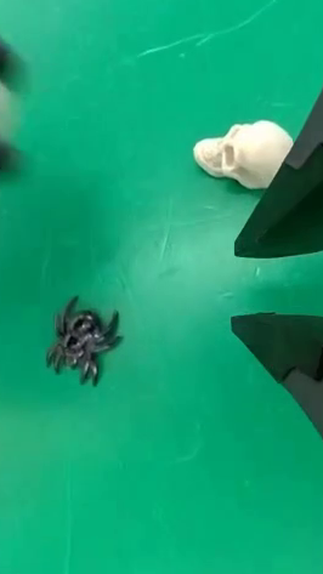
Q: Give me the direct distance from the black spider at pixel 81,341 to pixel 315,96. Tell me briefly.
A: 4.8in or so.
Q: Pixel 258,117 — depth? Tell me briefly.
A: Its depth is about 5.7in.
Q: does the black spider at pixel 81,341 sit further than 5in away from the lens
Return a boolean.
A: True
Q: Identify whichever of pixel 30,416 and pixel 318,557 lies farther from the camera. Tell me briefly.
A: It would be pixel 30,416.
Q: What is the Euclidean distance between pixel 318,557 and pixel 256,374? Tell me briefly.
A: I'd say 2.4in.
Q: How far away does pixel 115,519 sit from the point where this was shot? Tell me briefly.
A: 5.4in from the camera.
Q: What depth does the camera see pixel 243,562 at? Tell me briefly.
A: Depth: 4.9in.
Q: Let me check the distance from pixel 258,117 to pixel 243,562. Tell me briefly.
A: About 6.1in, straight-line.
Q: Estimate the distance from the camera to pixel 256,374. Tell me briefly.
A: Roughly 5.2in from the viewpoint.
